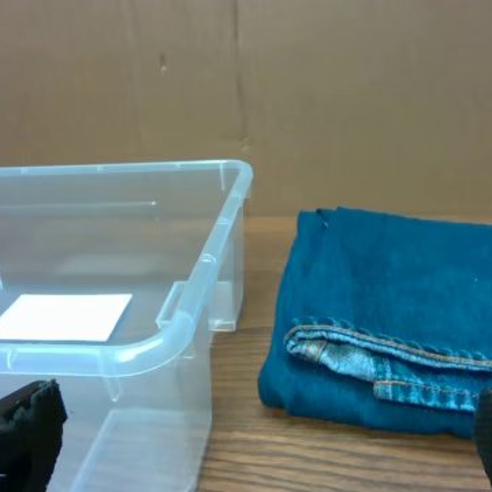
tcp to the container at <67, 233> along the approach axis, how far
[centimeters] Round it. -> 35 cm
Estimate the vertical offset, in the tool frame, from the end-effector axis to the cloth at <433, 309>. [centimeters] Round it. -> 12 cm down
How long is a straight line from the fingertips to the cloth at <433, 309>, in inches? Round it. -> 11 in
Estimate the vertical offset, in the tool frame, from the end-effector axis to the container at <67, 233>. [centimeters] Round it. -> 11 cm down
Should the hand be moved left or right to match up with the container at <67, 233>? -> left
